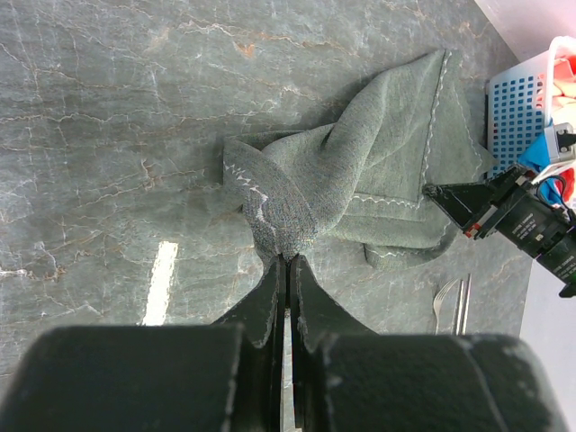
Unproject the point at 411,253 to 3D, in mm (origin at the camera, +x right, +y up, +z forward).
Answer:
(156, -47, 465)

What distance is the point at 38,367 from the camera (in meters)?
0.03

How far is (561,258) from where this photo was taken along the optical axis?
375 mm

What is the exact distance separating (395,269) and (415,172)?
0.13 meters

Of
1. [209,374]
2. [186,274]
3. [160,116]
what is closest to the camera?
[209,374]

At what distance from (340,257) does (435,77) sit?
0.28 meters

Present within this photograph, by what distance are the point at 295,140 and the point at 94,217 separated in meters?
0.18

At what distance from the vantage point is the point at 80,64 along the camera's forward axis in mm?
233

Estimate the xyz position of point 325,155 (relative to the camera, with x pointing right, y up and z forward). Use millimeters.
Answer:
(31, 61, 344)

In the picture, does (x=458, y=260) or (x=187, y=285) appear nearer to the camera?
(x=187, y=285)

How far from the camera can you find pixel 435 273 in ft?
1.80

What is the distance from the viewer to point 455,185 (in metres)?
0.45

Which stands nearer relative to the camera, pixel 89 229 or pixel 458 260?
pixel 89 229

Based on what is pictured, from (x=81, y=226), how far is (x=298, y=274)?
19.5cm

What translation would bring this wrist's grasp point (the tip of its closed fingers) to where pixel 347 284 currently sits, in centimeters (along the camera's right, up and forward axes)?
(6.7, -6.2, 27.3)

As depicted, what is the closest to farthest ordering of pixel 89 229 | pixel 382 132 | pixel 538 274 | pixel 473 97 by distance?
pixel 89 229
pixel 382 132
pixel 473 97
pixel 538 274

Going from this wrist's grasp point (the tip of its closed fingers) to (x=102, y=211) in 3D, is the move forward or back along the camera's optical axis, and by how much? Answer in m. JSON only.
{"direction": "forward", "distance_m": 0.100}

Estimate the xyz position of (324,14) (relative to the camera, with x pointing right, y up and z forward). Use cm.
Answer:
(3.2, 20.8, 36.0)

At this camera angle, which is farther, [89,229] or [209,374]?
[89,229]

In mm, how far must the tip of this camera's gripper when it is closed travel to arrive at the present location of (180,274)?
171

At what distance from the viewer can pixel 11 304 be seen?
0.22 m

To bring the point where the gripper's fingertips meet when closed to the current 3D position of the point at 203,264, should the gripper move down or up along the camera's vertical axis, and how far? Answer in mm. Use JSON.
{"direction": "down", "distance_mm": 21}

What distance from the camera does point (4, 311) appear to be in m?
0.22

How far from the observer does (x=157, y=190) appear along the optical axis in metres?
0.27

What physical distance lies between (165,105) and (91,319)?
16.7cm

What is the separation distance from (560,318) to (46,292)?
3.213ft

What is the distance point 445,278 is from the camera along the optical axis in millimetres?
574
